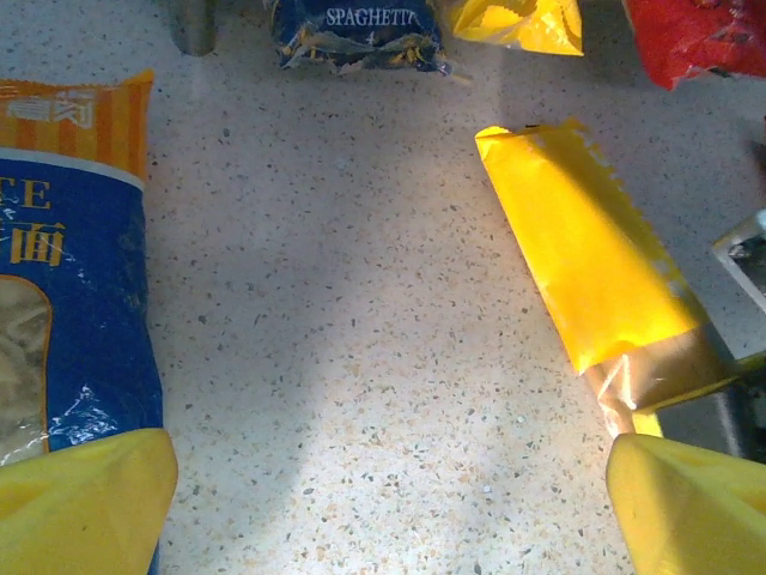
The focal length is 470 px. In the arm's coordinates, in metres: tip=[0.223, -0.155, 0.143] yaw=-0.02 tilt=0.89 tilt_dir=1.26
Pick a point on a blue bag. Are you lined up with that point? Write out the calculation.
Blue bag: at (72, 301)
Going straight down, the gripper lands at: (292, 461)
Gap right in the picture: about -0.090 m
Gap up in the picture: about 0.053 m
Picture right, in the arm's axes = (cos(yaw), sin(yaw)) = (cos(-0.02), sin(-0.02)) = (1.000, -0.020)
Picture up, in the arm's axes = (-sin(yaw), cos(yaw)) = (0.020, 1.000)
Move = gap right * picture right + gap up * picture up = -0.090 * (1.000, -0.020) + 0.053 * (0.020, 1.000) = (-0.089, 0.055) m
New position = tip + move = (0.223, -0.155) + (-0.089, 0.055) = (0.134, -0.100) m
Length of the move = sqrt((-0.089)^2 + 0.055^2) = 0.105 m
Lined up (within 0.02 m)? 0.105 >= 0.02, so no
